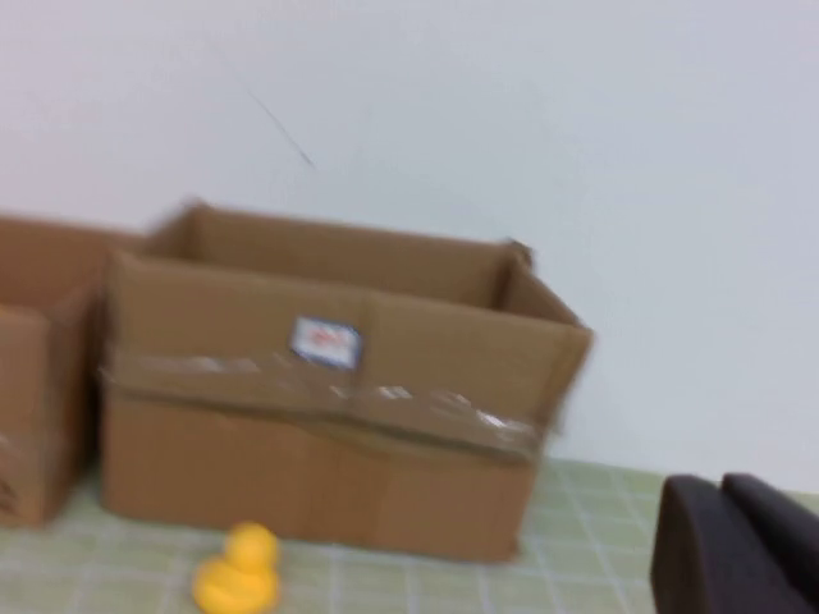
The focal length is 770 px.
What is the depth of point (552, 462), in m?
0.692
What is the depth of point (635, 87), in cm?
59.9
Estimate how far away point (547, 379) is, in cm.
46.6
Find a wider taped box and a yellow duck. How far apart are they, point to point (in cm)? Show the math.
Wider taped box: pixel (323, 383), depth ≈ 46.6 cm
Yellow duck: pixel (237, 582), depth ≈ 44.1 cm
Offset across the image ≈ 12.0 cm
Depth offset = 46.6 − 44.1 = 2.5 cm
Straight-line distance = √(offset across the image² + depth offset²) = √(12.0² + 2.5²) = 12.3 cm
